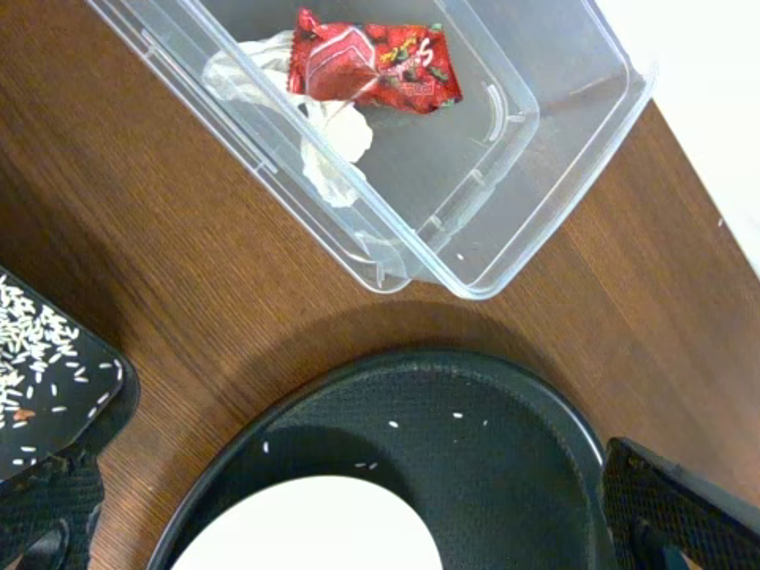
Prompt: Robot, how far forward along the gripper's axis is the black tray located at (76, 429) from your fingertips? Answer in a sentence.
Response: The black tray located at (76, 429) lies ahead of the gripper tips, along the gripper axis, by 14.0 centimetres.

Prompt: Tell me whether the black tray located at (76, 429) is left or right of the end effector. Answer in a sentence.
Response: The black tray located at (76, 429) is positioned to the gripper's left.

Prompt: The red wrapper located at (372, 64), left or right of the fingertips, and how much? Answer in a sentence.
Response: For the fingers to line up with the red wrapper located at (372, 64), the hand should shift 1.0 centimetres to the right.

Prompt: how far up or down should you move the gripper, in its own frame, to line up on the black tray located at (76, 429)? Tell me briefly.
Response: Go 11.6 centimetres down.

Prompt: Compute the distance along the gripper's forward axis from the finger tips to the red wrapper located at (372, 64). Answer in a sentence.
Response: For the fingertips to be even with the red wrapper located at (372, 64), the arm must advance 25.9 centimetres.

